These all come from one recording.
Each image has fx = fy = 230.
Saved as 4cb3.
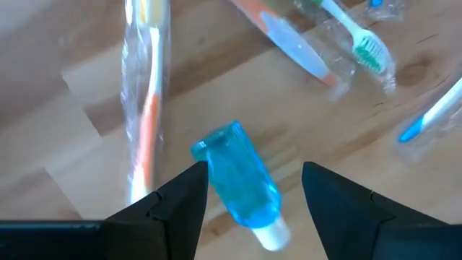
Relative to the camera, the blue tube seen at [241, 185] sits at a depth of 15.2 centimetres.
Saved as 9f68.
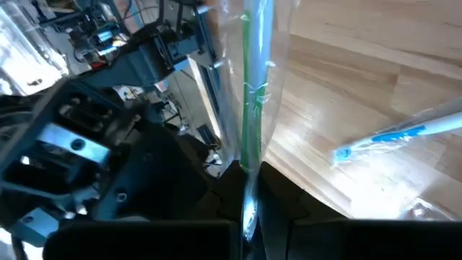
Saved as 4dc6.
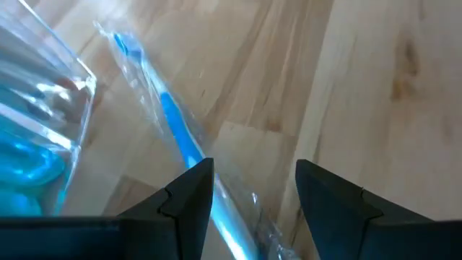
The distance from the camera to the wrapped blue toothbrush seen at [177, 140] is 13.2 centimetres.
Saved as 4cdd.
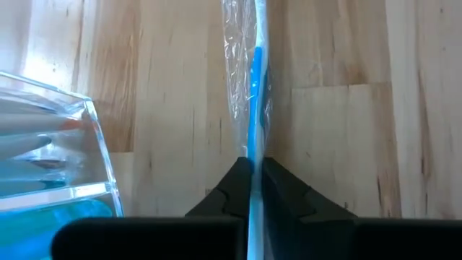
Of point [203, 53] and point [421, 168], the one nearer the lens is point [421, 168].
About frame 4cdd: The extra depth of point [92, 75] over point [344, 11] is 2.3 centimetres.
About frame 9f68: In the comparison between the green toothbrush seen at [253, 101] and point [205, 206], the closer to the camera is point [205, 206].
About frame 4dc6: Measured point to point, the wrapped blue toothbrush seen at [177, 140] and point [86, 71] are 10.3 centimetres apart.
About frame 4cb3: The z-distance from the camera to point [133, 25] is 14.1 centimetres.
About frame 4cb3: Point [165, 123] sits 15.8 centimetres from the camera.
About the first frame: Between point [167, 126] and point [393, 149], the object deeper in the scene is point [393, 149].
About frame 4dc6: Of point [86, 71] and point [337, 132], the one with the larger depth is point [86, 71].
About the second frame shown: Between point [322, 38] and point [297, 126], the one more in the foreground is point [322, 38].
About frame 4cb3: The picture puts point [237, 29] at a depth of 15.5 centimetres.
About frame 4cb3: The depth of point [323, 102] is 18.0 centimetres.
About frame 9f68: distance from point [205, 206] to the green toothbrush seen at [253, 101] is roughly 4.5 centimetres
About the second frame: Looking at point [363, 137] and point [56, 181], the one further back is point [363, 137].
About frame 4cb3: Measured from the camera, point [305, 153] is 18.5 centimetres away.
